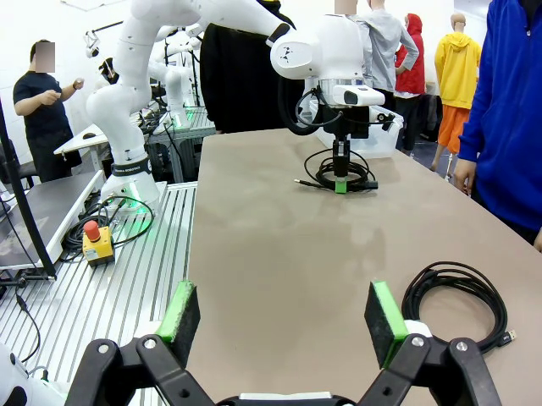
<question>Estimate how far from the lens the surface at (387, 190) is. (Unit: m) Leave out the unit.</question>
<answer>0.637</answer>
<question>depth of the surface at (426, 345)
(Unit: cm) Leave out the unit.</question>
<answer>9.2</answer>
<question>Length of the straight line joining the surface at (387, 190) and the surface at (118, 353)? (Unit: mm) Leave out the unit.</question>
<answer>633</answer>
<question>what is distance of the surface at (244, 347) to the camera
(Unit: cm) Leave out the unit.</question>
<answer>31.3</answer>
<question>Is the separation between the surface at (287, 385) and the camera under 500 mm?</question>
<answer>yes</answer>
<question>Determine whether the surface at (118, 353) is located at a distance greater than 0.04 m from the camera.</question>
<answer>yes</answer>
